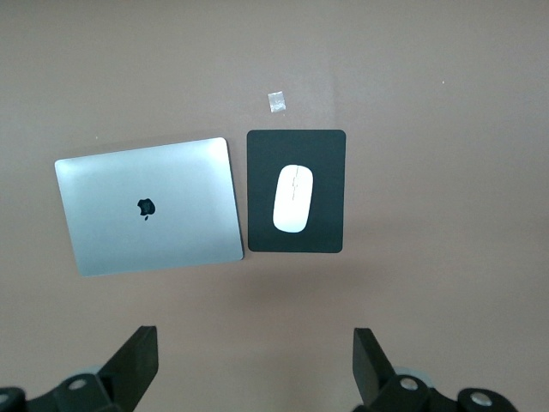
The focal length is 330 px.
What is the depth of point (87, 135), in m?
0.567
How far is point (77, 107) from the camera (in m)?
0.560
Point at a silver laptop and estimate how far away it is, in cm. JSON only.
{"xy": [149, 208], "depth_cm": 56.6}
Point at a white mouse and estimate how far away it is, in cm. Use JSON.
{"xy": [294, 188], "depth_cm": 55.7}
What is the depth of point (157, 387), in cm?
63.5
